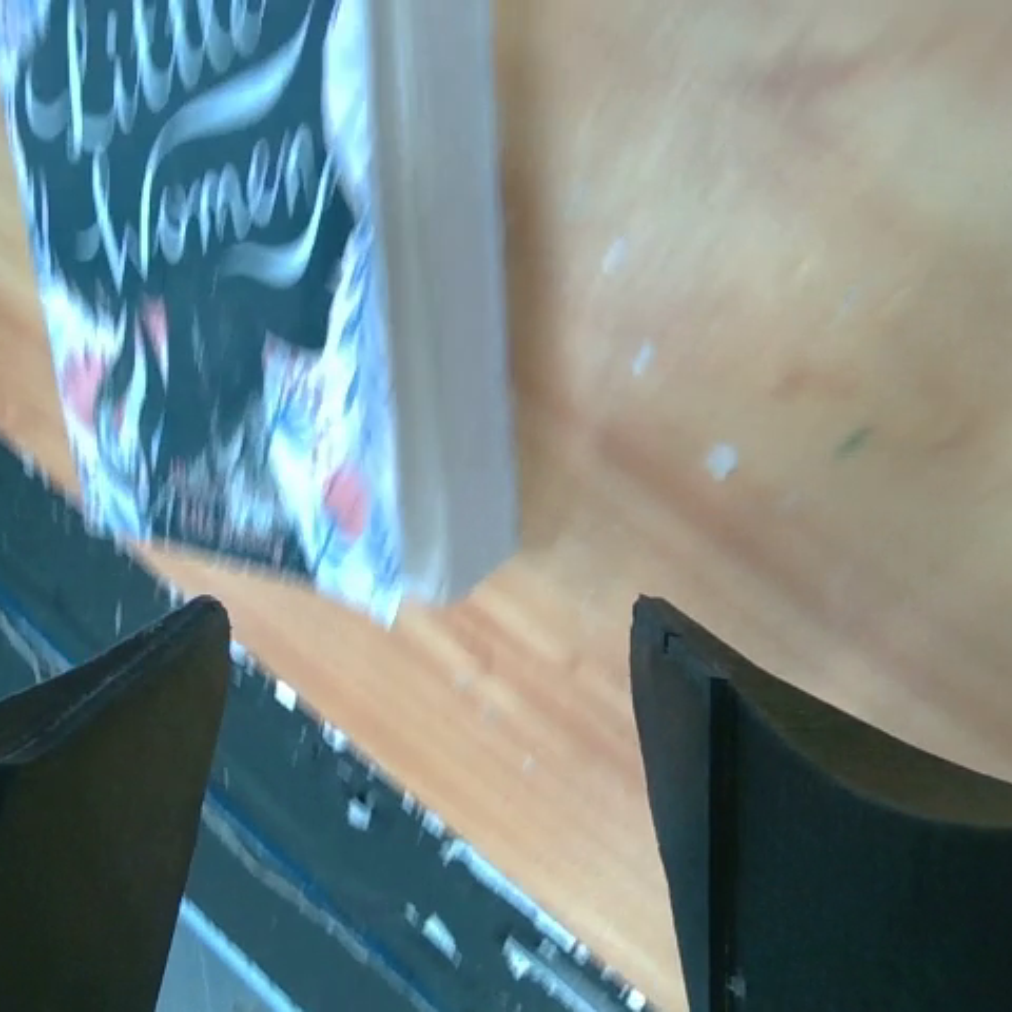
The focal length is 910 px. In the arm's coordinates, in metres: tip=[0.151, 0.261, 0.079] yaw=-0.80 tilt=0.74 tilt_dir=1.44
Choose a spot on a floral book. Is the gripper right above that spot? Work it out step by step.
Floral book: pixel (251, 138)
Where the gripper would land: (584, 510)
Offset right in the image ≈ -0.063 m
Offset up in the image ≈ 0.078 m
Image right, in the arm's axes = (cos(yaw), sin(yaw)) = (cos(-0.80), sin(-0.80)) = (0.697, -0.717)
Image up, in the arm's axes = (-sin(yaw), cos(yaw)) = (0.717, 0.697)
Move = offset right × image right + offset up × image up = -0.063 × (0.697, -0.717) + 0.078 × (0.717, 0.697) = (0.012, 0.100) m
New position = tip + move = (0.151, 0.261) + (0.012, 0.100) = (0.163, 0.361) m
Distance to move = √(0.012² + 0.100²) = 0.101 m
Lined up (within 0.02 m)? 0.101 ≥ 0.02, so no
